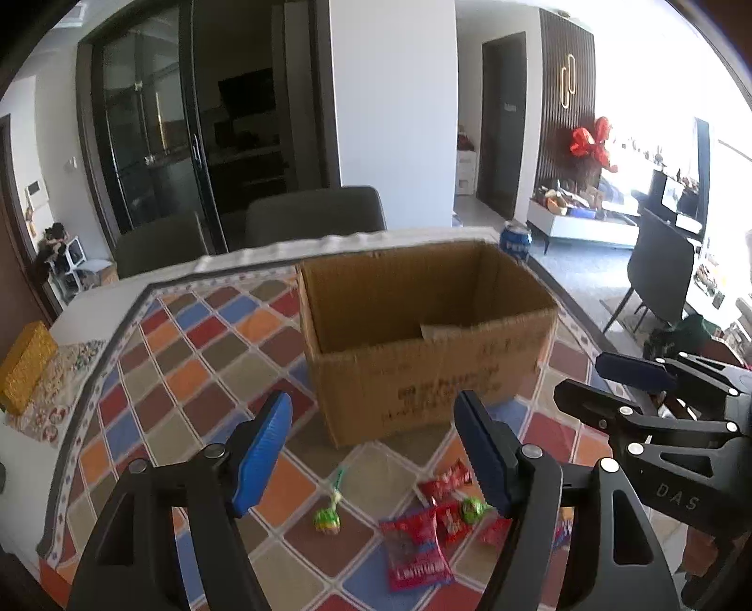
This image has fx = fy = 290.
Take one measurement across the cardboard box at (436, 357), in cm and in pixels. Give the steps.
Actual size ≈ 19.9 cm
Endpoints: (414, 246), (449, 421)
Size in pixels = √((449 − 414)² + (421 − 246)²) = 178 px
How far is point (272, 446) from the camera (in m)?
0.090
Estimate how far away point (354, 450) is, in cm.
29.2
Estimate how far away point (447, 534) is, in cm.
20.8
